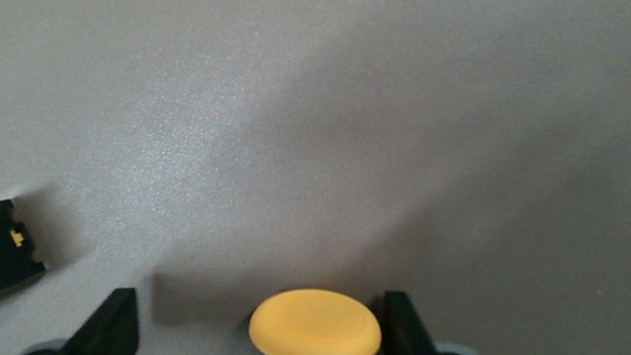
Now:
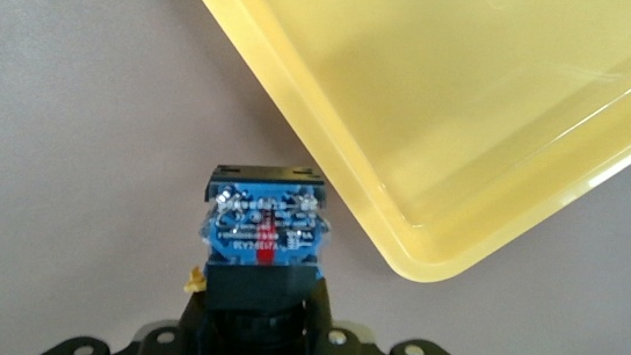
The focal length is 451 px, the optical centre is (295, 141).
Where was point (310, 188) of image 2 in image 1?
moved
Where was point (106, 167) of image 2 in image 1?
[393, 87]
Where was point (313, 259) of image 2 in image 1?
moved
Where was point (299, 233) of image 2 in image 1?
moved
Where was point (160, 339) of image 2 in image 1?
on the gripper
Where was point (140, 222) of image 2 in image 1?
[434, 188]
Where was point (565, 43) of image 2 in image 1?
out of view
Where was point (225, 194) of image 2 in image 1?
moved
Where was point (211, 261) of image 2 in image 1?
moved
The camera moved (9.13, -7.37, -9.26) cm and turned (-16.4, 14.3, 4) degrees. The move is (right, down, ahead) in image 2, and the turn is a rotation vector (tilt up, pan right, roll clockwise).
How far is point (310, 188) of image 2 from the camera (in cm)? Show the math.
Match in image 1: it moved, so can't triangulate
Estimated depth ≈ 12.7 cm
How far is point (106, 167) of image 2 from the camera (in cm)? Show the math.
Match in image 1: (393, 87)
Lens distortion: small
Corrected for the turn = (393, 87) rotated by (16.4, -14.3, -4) degrees = (273, -54)
Shift in y = -54 − 167 = -221 px
Pixels from centre = -54 − 141 = -195 px
Depth = (focal length × move down − pixels from centre × move ahead) / shift = (451 × (-7.37) − (-195) × (-9.26)) / (-221) = (-3323.87 − 1805.7) / (-221) = -5129.57 / (-221) = 23.2 cm
